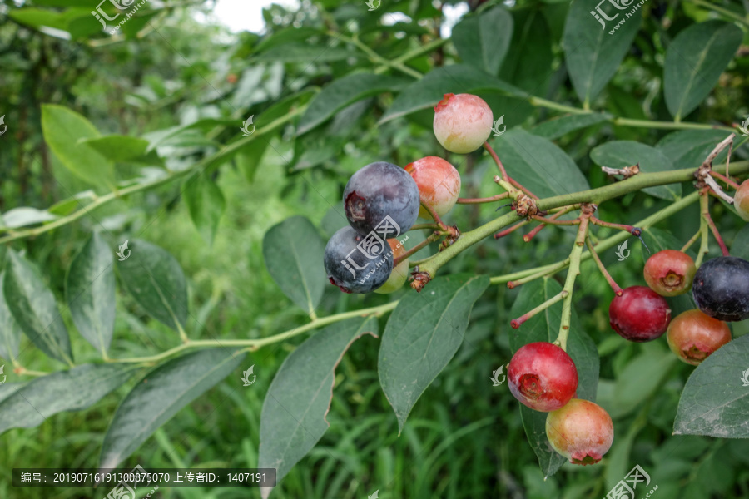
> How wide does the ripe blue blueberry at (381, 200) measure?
0.6 inches
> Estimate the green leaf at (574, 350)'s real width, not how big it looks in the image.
0.8 inches
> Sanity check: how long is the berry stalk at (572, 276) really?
1.1 inches
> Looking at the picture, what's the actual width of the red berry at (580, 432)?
0.5 inches
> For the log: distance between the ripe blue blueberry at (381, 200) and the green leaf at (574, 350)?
2.5 inches
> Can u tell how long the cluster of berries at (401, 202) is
1.8 inches
